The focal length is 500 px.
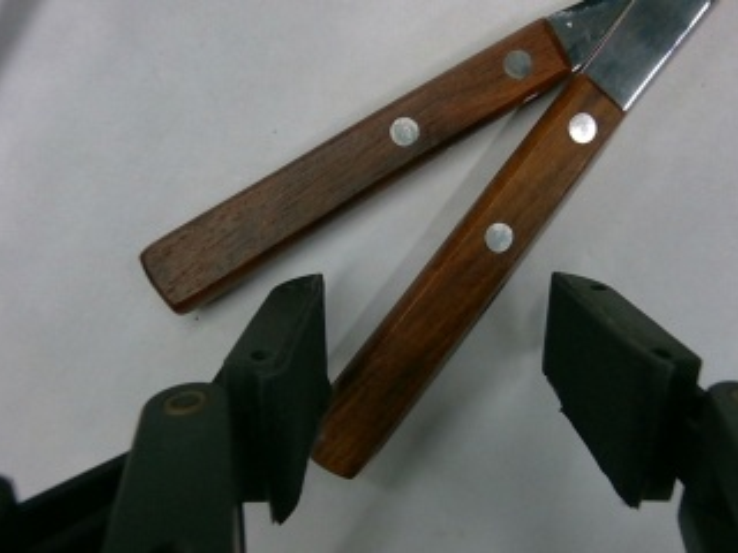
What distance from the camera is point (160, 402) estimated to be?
0.065m

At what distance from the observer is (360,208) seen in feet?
0.368

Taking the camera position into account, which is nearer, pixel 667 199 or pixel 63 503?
pixel 63 503

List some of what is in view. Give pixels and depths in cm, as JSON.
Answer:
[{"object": "fork", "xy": [462, 277], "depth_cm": 10.4}, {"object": "knife", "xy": [349, 173], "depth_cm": 10.5}]

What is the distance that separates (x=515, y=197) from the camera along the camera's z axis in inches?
4.06

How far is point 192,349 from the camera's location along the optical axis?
116mm

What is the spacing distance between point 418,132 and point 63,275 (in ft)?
0.279

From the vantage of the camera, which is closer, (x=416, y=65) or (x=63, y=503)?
(x=63, y=503)

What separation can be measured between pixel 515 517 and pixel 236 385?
3.25 inches

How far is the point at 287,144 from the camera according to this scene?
4.41 inches

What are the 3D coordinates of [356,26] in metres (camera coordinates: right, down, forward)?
(-0.003, -0.055, 0.110)

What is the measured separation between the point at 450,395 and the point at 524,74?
0.071m

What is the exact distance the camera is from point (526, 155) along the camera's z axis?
10.2 cm

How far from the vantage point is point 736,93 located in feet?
0.352

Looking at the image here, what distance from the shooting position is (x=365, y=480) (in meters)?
0.116

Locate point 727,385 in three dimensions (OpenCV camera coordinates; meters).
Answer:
(0.047, 0.014, 0.063)

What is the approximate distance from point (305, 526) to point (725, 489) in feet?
0.297
